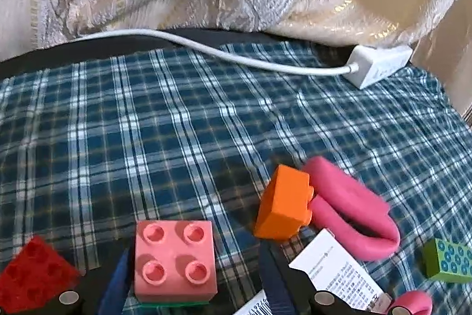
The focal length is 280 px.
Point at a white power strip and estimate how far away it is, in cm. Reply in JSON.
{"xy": [377, 63], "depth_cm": 24.1}
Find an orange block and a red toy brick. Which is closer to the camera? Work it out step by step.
Orange block: pixel (287, 194), depth ~ 13.6 cm
Red toy brick: pixel (173, 251), depth ~ 10.8 cm
Comparison: 10.8 < 13.6
Closer to the camera: red toy brick
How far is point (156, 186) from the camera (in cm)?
16.7
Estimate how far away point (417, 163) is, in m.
0.206
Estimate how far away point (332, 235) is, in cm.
13.5
